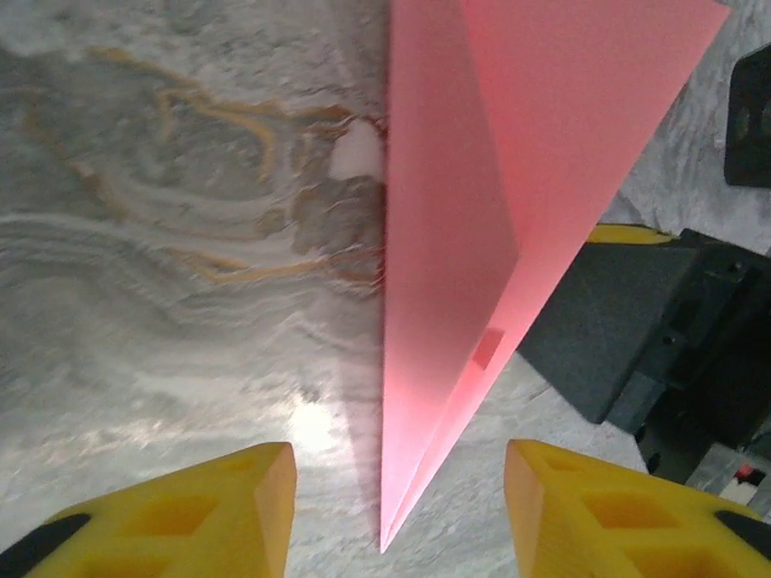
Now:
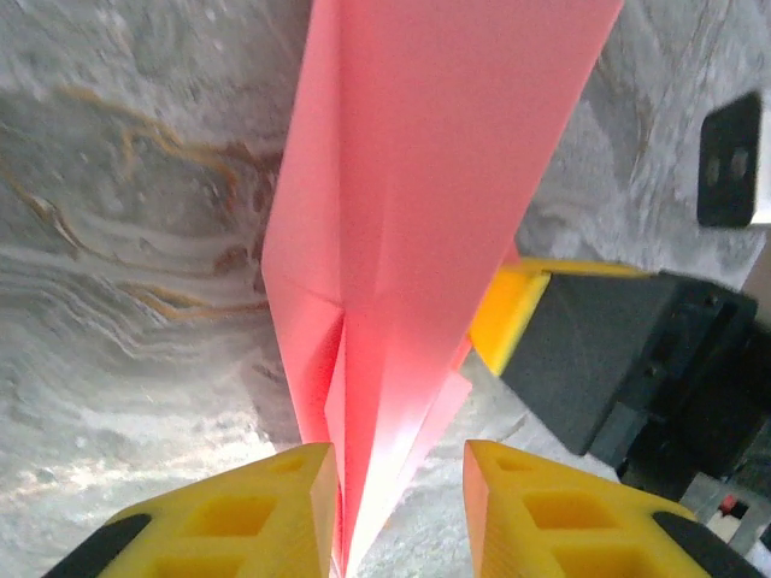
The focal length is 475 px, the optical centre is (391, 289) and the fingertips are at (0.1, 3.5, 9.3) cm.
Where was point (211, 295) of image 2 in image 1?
[253, 259]
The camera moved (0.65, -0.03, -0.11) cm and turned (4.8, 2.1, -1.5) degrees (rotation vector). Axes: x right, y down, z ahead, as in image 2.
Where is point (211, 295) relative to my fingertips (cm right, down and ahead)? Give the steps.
Same point in image 1: (253, 259)
Lens distortion: small
Corrected for the turn = (253, 259) rotated by (-4.8, -2.1, 1.5) degrees = (235, 295)
Parallax in x = 235 − 211 = 24 px
Pixels from centre = 235 − 391 = -156 px
Depth = (focal length × move right − pixels from centre × move ahead) ÷ parallax = (475 × 0.65 − (-156) × (-0.11)) ÷ 24 = (308.75 − 17.16) ÷ 24 = 291.59 ÷ 24 = 12.1 cm
Right of the camera = (x − centre x) × depth ÷ focal length = (211 − 391) × 12.1 ÷ 475 = -4.6 cm
Down from the camera = (y − centre y) × depth ÷ focal length = (295 − 289) × 12.1 ÷ 475 = 0.2 cm
Offset = (right, down, depth) − fingertips = (-4.6, 0.2, 12.1) − (0.1, 3.5, 9.3) = (-4.7, -3.3, 2.8) cm
Would the fingertips close on that exact spot? no
